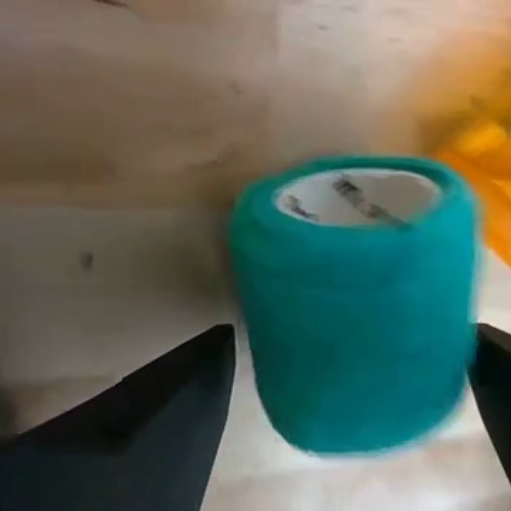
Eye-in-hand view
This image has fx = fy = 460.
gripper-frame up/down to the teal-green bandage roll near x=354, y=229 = Up: 3.5 cm.
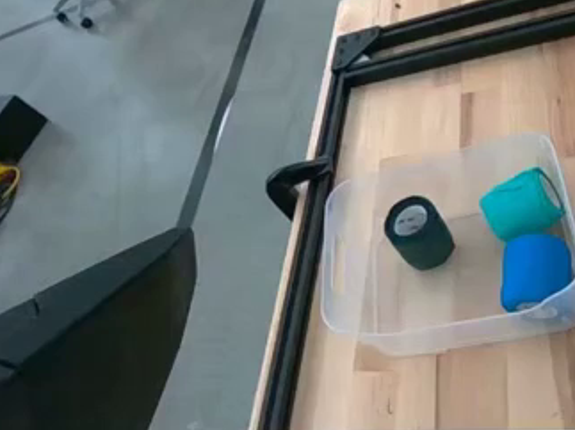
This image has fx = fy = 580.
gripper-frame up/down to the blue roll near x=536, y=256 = Down: 16.8 cm.
